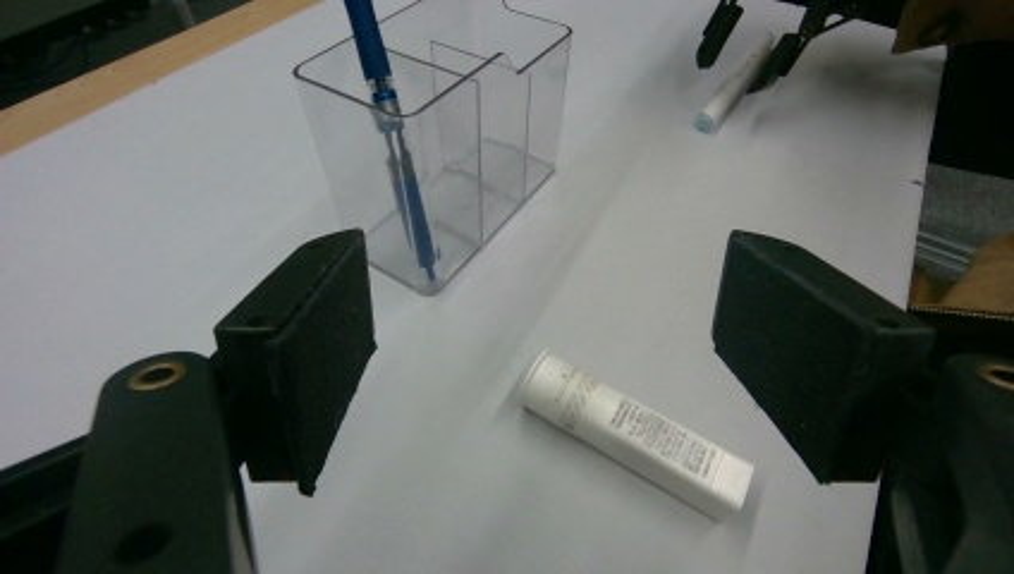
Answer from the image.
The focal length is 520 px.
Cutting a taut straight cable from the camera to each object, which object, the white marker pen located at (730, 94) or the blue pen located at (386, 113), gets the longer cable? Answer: The white marker pen
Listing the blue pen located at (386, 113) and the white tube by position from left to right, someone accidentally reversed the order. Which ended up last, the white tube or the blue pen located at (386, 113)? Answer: The blue pen
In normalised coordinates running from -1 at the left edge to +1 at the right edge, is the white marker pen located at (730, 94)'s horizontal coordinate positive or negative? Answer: Positive
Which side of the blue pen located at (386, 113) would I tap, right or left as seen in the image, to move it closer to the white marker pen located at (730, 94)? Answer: Left
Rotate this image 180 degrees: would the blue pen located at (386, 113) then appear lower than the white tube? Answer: Yes
